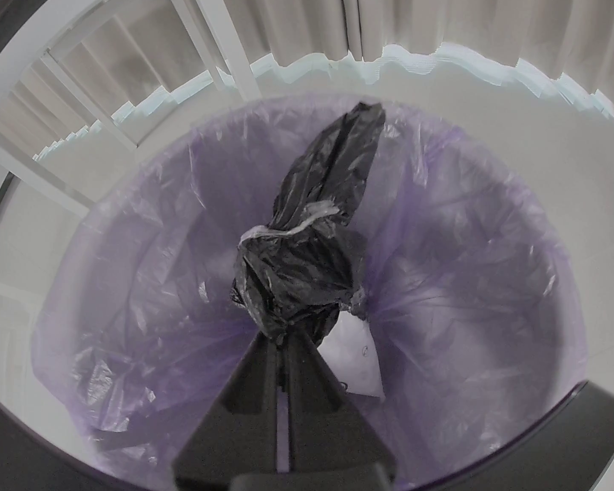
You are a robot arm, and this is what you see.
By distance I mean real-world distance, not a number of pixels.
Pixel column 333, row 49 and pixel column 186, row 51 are 48.2 centimetres apart.
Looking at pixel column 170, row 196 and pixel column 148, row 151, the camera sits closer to pixel column 170, row 196.
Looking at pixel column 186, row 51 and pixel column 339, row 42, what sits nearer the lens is pixel column 339, row 42.
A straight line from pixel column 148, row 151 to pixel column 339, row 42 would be 60.8 centimetres long.
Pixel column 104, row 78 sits 45.0 centimetres from the camera.
